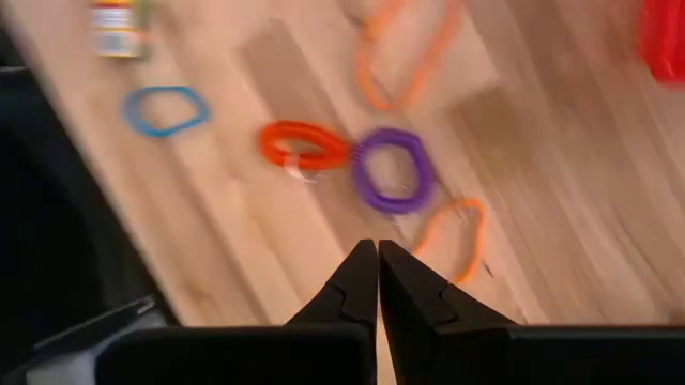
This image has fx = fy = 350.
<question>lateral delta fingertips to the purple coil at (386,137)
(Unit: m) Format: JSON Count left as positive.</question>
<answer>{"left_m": -0.010}</answer>
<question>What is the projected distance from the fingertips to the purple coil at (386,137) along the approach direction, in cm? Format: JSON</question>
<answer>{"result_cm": 10.2}</answer>
